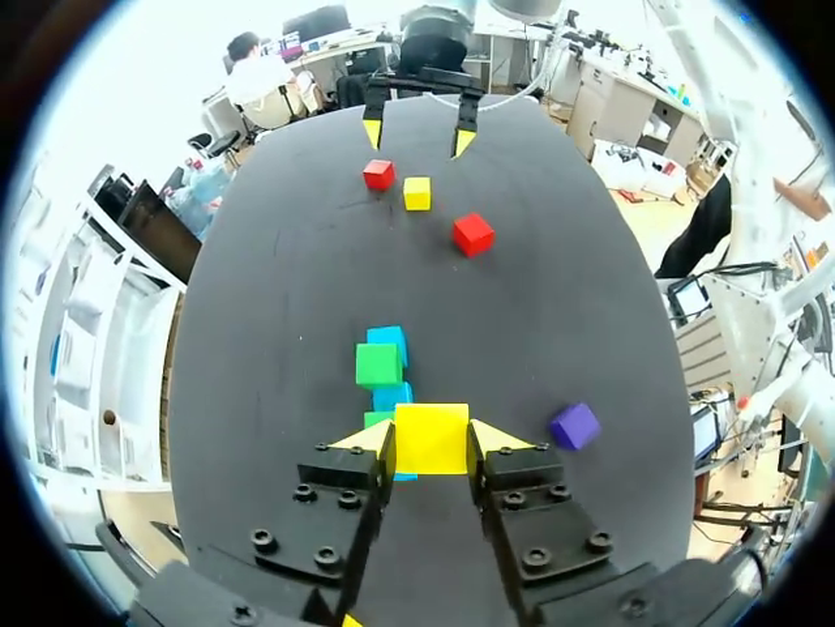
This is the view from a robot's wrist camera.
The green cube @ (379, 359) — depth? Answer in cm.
Approx. 19.6 centimeters.
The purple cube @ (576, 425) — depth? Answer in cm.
Approx. 19.6 centimeters.
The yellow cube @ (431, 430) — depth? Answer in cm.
Approx. 10.8 centimeters.
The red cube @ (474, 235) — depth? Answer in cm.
Approx. 27.1 centimeters.
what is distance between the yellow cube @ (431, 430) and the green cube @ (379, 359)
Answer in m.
Approx. 0.097 meters.
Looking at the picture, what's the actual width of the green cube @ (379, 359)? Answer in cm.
Approx. 3.4 centimeters.
